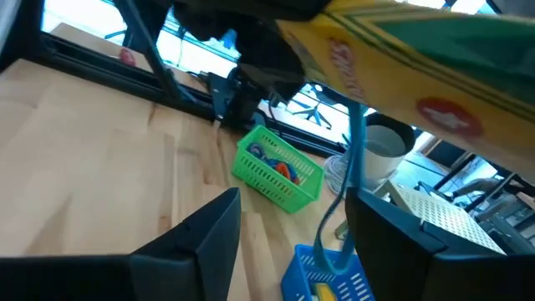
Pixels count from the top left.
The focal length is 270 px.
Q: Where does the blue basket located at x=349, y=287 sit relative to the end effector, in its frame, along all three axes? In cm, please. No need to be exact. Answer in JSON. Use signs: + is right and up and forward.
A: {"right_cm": 9, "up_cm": -24, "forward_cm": 17}
